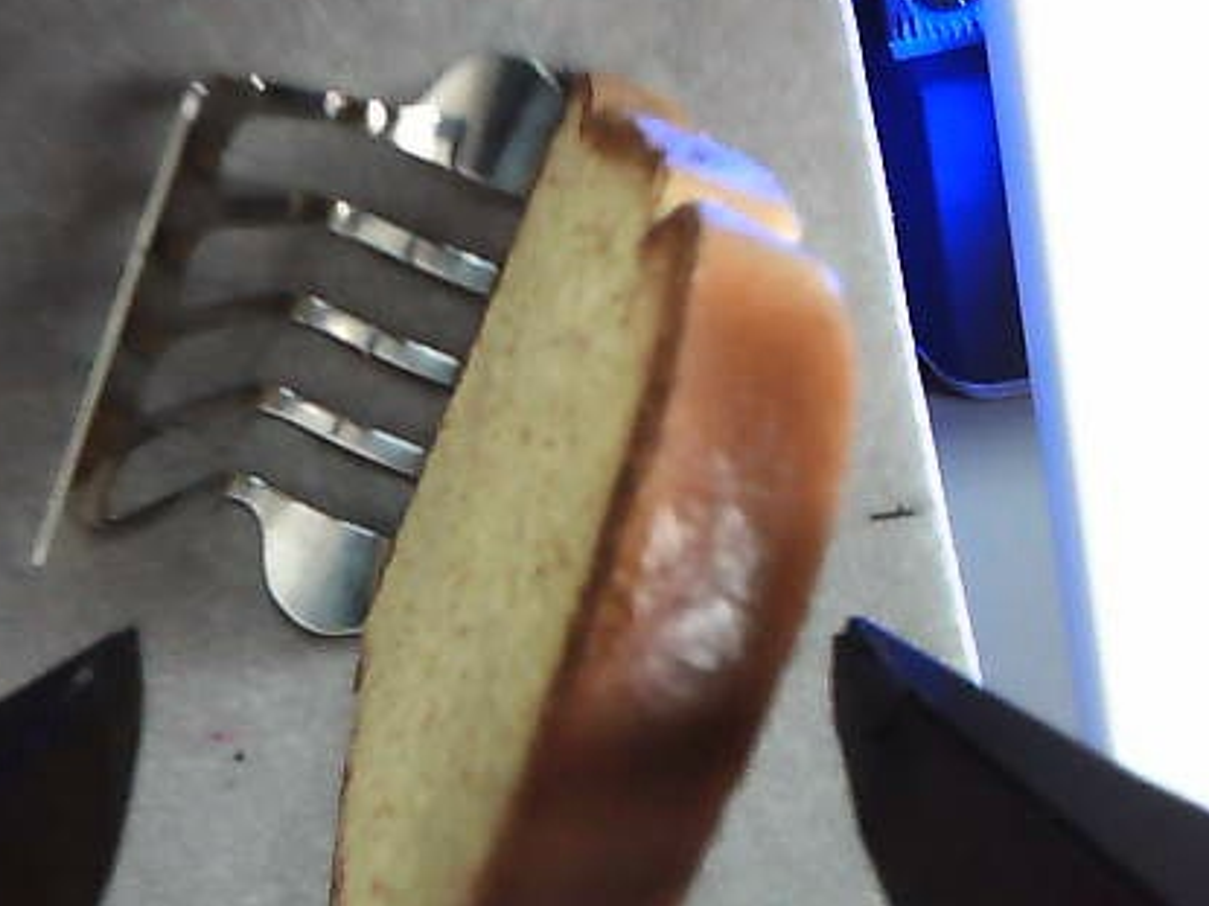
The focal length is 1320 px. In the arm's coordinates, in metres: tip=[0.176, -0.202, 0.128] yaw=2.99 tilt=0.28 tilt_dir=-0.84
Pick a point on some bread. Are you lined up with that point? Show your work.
Bread: pixel (554, 607)
Going straight down, the gripper lands at: (487, 668)
Gap right in the picture: about 0.010 m
Gap up in the picture: about 0.014 m
Picture right, in the arm's axes = (cos(yaw), sin(yaw)) = (cos(2.99), sin(2.99)) = (-0.989, 0.151)
Picture up, in the arm's axes = (-sin(yaw), cos(yaw)) = (-0.151, -0.989)
Move = gap right * picture right + gap up * picture up = 0.010 * (-0.989, 0.151) + 0.014 * (-0.151, -0.989) = (-0.012, -0.012) m
Goal = tip + move = (0.176, -0.202) + (-0.012, -0.012) = (0.164, -0.214) m
Distance to move = sqrt((-0.012)^2 + (-0.012)^2) = 0.017 m
Lined up (within 0.02 m)? 0.017 < 0.02, so yes
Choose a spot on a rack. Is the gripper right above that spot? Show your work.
Rack: pixel (345, 429)
Going straight down, the gripper lands at: (487, 668)
Gap right in the picture: about -0.054 m
Gap up in the picture: about -0.001 m
Picture right, in the arm's axes = (cos(yaw), sin(yaw)) = (cos(2.99), sin(2.99)) = (-0.989, 0.151)
Picture up, in the arm's axes = (-sin(yaw), cos(yaw)) = (-0.151, -0.989)
Move = gap right * picture right + gap up * picture up = -0.054 * (-0.989, 0.151) + (-0.001) * (-0.151, -0.989) = (0.054, -0.007) m
Goal = tip + move = (0.176, -0.202) + (0.054, -0.007) = (0.230, -0.209) m
Distance to move = sqrt(0.054^2 + (-0.007)^2) = 0.054 m
Lined up (within 0.02 m)? 0.054 >= 0.02, so no
